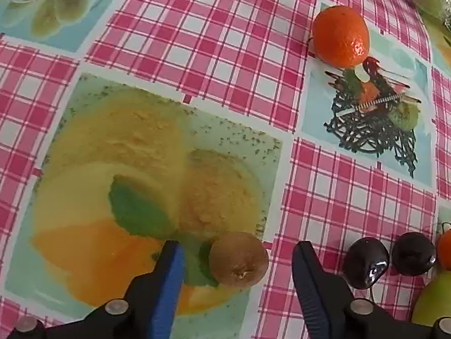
1. Give the small brown kiwi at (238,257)'s coordinates in the camera frame, in centimeters, with axes x right, y down, z forward.
(0.1, 3.5, 12.1)
